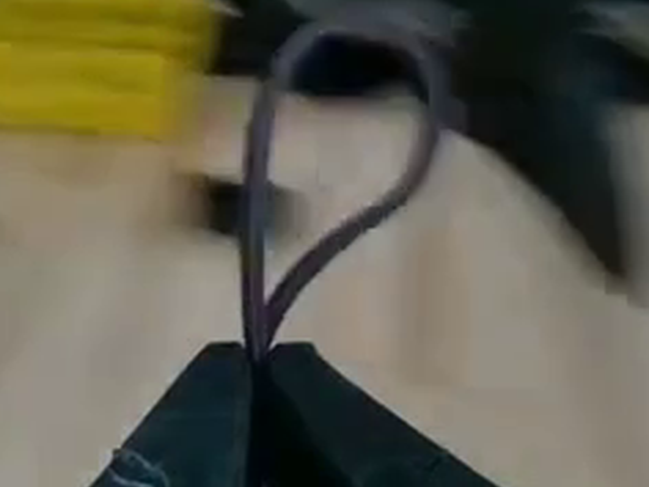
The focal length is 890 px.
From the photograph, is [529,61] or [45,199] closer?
[529,61]

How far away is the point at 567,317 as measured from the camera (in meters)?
0.42

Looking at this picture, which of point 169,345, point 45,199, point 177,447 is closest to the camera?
point 177,447

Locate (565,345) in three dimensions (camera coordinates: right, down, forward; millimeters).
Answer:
(101, 44, 405)

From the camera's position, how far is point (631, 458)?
13.92 inches

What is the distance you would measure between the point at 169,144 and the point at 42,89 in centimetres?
8.2

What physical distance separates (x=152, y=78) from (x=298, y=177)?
0.331ft

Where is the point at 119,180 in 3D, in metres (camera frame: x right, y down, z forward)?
(-0.116, -0.036, 0.491)

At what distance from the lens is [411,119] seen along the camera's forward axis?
577mm

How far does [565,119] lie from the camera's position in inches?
8.50

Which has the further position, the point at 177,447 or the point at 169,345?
the point at 169,345

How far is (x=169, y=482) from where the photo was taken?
69mm

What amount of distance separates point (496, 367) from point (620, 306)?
3.07 inches

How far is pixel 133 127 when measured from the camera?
52.5cm

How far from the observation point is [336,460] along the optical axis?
0.248 ft

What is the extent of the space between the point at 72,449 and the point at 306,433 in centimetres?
27.0

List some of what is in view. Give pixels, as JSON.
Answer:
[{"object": "thin dark rubber band", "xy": [350, 130]}]

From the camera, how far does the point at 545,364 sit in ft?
1.29
